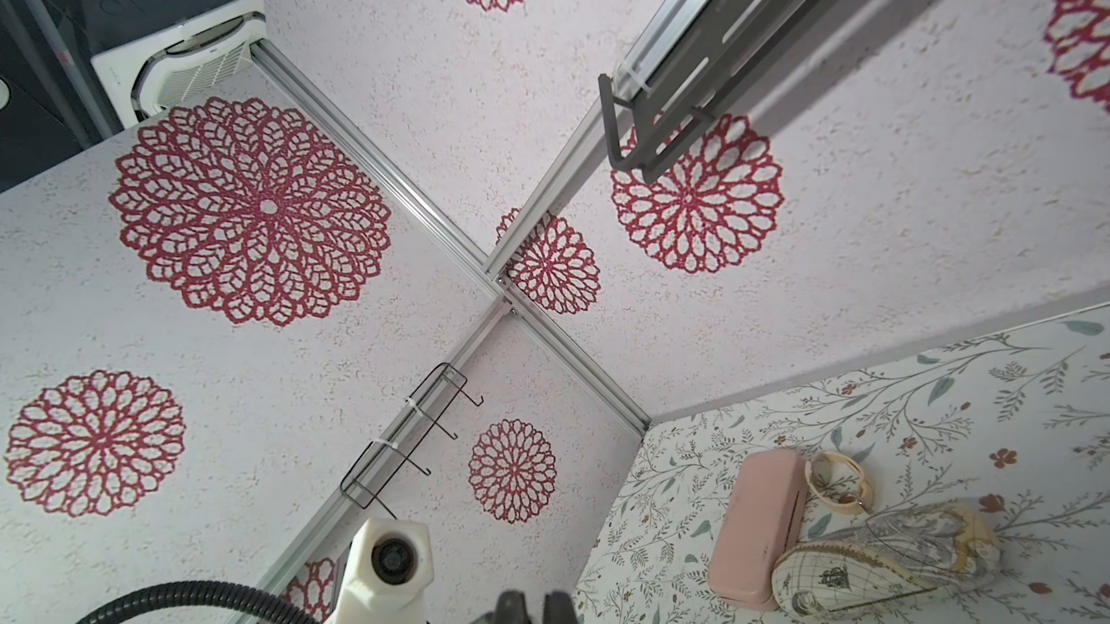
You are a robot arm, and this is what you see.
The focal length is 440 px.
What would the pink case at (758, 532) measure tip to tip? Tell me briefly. Around 16.7 centimetres, longest side.
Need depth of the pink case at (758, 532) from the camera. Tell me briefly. Estimated at 44.2 centimetres.
